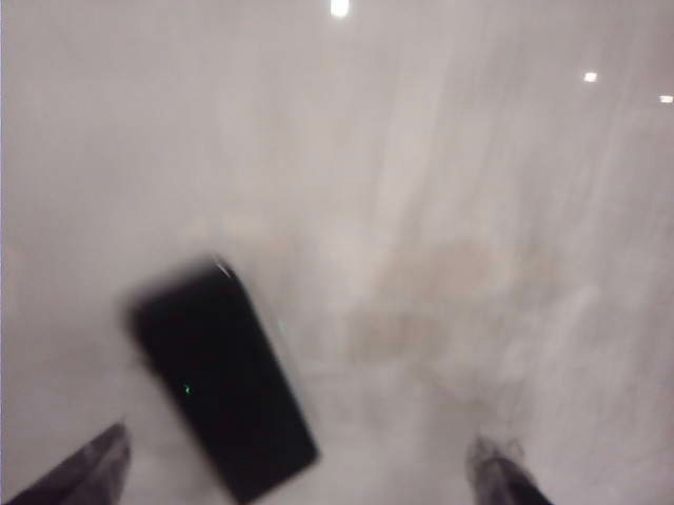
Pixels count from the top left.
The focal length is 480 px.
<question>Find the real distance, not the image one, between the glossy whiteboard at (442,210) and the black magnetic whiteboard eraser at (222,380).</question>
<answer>Roughly 16 centimeters.</answer>
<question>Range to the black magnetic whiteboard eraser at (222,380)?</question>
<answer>Roughly 25 centimeters.</answer>
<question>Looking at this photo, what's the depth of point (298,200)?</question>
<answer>Roughly 24 centimeters.</answer>
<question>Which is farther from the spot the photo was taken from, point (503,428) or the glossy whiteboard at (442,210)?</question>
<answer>Point (503,428).</answer>
